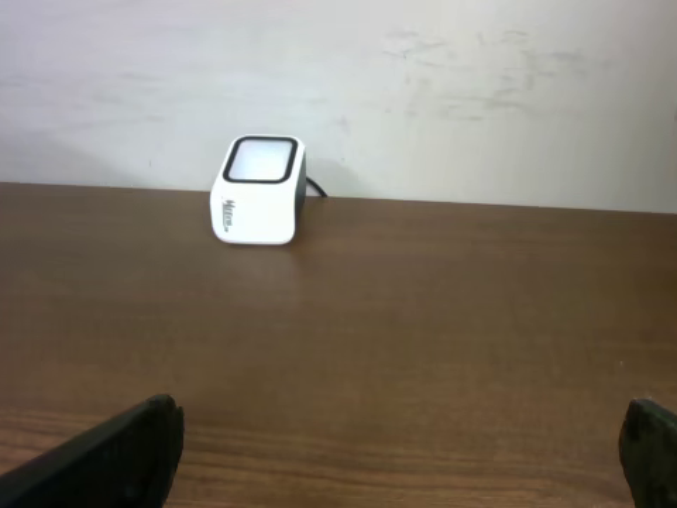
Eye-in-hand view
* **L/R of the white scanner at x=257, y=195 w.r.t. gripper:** Left
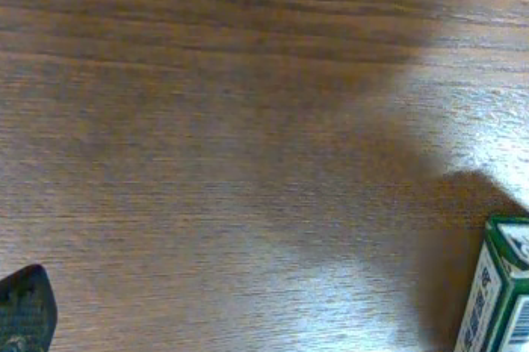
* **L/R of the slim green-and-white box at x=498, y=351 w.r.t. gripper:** Right
